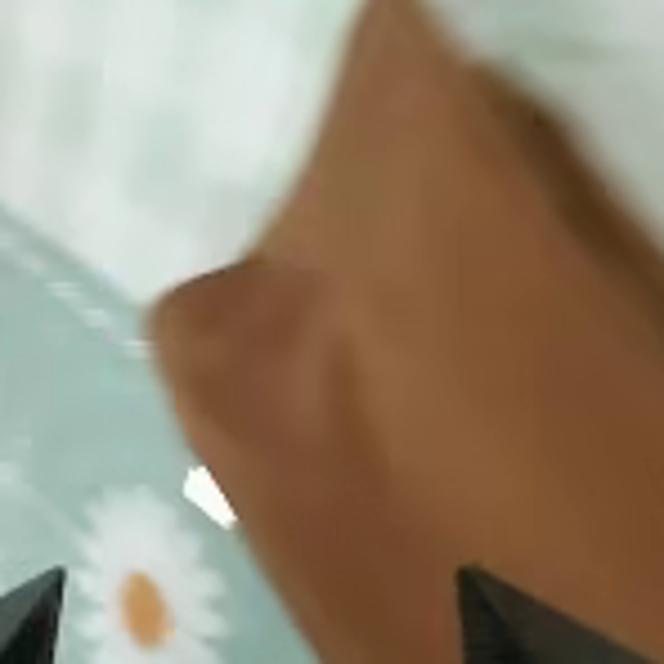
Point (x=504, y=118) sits 12.5 inches from the camera.
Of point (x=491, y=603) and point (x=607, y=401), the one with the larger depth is point (x=607, y=401).
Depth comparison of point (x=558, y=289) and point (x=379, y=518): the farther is point (x=379, y=518).
